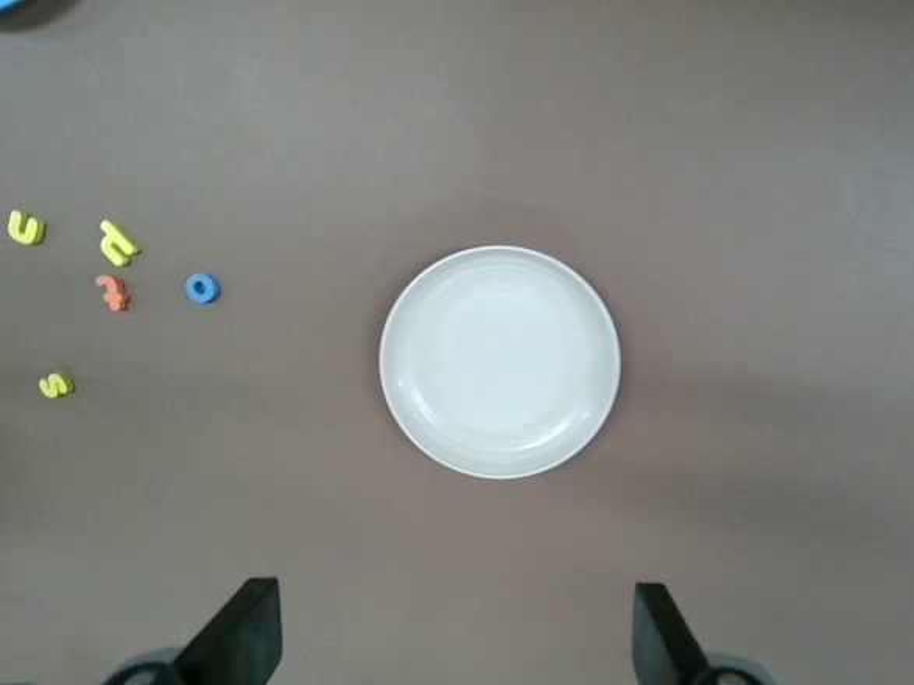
> The beige plate located at <500, 360> — how far ahead of the fingertips along the approach axis? Round it. Spell it out.
fourteen inches
> Do we move right or left to line up with the beige plate located at <500, 360>?
right
